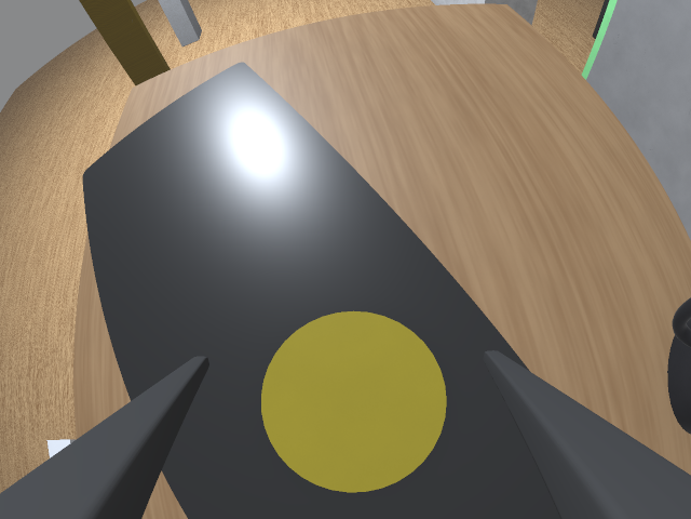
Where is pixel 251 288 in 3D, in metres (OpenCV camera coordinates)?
(-0.058, 0.017, 0.200)

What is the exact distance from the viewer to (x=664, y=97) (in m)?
0.29

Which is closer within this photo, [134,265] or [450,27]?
[134,265]

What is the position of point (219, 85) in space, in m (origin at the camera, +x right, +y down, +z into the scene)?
(-0.127, -0.175, 0.293)

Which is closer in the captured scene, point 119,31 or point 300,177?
point 300,177

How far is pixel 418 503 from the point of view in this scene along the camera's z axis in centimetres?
13.9

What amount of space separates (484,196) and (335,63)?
19.2 centimetres

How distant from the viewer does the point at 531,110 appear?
23.1 centimetres

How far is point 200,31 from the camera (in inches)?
73.76

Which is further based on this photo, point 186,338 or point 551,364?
point 186,338

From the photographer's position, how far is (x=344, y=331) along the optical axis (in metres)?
0.18

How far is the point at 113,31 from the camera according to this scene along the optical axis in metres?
0.87

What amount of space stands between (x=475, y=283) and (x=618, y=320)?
0.332ft

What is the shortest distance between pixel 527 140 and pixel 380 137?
0.374 feet

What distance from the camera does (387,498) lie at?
0.14 m

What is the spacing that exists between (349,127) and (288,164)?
55 millimetres

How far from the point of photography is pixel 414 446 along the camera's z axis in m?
0.15
